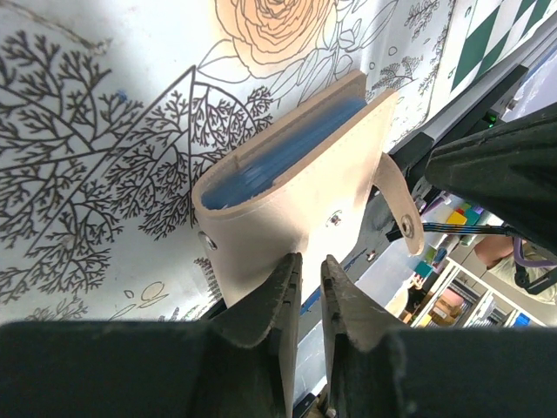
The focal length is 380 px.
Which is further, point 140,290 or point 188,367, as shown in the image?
point 140,290

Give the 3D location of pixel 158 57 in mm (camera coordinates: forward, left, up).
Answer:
(73, 22, 29)

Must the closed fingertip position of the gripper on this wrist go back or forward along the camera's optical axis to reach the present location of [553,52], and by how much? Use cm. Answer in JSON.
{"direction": "forward", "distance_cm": 28.7}

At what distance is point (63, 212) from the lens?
0.078 metres

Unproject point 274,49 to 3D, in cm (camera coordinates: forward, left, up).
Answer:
(9.4, 0.1, 4.0)

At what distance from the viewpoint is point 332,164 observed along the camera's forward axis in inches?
4.68

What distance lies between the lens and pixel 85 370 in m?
0.033

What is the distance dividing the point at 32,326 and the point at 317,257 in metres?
0.132

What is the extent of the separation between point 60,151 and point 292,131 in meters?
0.063

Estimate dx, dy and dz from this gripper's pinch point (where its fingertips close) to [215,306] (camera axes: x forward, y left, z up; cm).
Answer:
(0.4, 3.7, -1.9)

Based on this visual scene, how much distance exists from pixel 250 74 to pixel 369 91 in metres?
0.067

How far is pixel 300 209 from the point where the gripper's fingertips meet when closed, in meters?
0.035

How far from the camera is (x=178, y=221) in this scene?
0.347ft

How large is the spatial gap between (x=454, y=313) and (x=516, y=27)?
4313 millimetres

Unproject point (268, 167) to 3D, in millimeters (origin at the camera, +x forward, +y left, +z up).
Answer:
(108, 3, 12)

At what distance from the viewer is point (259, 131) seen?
109 millimetres

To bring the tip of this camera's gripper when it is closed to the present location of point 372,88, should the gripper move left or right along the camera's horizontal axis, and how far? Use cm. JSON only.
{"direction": "right", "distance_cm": 2.4}

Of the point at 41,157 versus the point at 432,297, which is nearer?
the point at 41,157

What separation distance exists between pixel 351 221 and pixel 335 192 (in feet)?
0.114

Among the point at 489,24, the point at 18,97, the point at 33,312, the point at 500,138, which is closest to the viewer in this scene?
the point at 18,97

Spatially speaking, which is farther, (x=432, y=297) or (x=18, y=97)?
(x=432, y=297)

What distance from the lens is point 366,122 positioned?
120 mm

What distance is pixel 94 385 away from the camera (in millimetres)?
32

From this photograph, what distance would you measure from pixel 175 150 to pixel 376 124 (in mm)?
69

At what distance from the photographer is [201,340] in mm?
37

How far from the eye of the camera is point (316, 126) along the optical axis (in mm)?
118

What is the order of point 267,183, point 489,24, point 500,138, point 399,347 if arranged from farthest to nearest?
point 489,24, point 500,138, point 267,183, point 399,347
